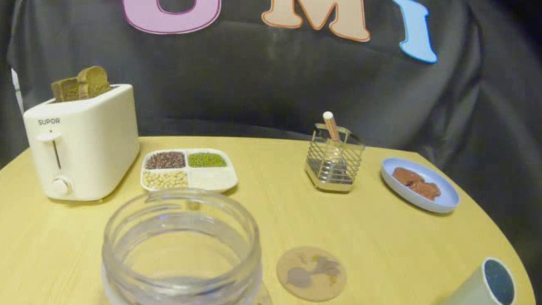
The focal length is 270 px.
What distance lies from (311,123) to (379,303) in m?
0.63

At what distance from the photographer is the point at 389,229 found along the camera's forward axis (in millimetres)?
398

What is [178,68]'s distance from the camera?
0.66m

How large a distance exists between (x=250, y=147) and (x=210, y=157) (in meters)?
0.14

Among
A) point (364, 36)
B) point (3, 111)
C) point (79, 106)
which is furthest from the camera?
point (364, 36)

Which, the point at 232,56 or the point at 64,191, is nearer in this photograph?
the point at 64,191

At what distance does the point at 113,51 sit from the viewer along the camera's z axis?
592 mm

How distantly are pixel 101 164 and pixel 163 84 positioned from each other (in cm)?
42.2

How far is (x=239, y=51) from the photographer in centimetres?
68.4

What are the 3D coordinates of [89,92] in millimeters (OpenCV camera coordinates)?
(-251, -117, 327)

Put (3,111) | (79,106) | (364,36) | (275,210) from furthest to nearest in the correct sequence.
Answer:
(364,36)
(3,111)
(275,210)
(79,106)

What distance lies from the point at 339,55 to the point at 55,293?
86.8 centimetres

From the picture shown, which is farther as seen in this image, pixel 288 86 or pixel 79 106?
pixel 288 86

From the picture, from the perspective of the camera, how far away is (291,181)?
48.6 centimetres

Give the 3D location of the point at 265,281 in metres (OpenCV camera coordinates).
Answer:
(0.001, 0.151, 0.255)

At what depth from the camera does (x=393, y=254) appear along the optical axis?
0.34m

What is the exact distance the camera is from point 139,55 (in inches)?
24.37

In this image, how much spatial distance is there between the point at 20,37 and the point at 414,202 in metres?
1.07

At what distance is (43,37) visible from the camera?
0.50 m

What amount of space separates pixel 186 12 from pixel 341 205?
631 millimetres

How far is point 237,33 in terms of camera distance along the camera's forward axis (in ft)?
2.17

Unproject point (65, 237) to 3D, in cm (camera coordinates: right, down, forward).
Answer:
(-24.7, 11.1, 24.5)

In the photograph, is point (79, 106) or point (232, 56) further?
point (232, 56)
